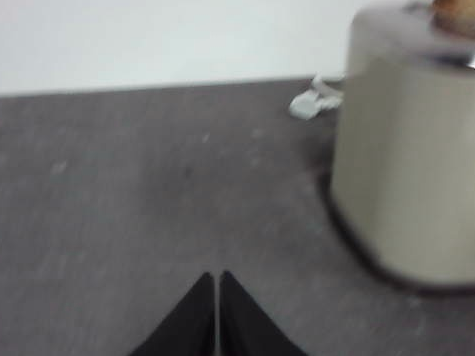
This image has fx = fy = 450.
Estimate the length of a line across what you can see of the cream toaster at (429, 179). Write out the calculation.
Real size ≈ 19.5 cm
Endpoints: (429, 7), (429, 284)
Apparent size = 284 - 7 = 277 px
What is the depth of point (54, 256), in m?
0.379
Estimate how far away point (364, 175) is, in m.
0.334
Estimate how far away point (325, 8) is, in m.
0.712
